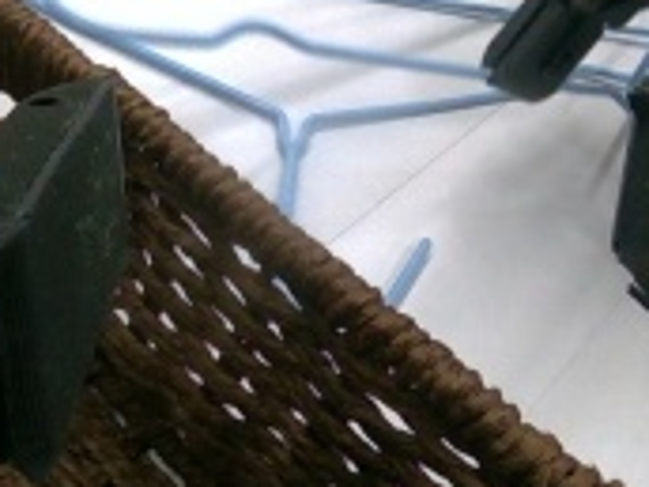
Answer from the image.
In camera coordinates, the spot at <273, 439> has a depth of 18.3 cm.
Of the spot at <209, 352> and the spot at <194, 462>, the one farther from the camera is the spot at <194, 462>.
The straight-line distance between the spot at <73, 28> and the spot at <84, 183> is 27.7 cm.
